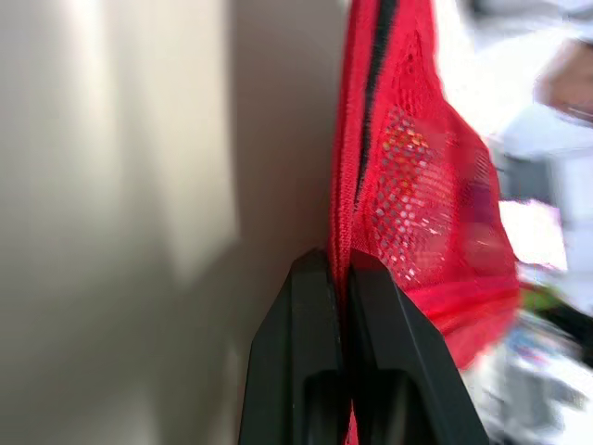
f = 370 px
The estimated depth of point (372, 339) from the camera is 6.2 cm.
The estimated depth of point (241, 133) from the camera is 9.5 cm.
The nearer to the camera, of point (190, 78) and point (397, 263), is point (190, 78).
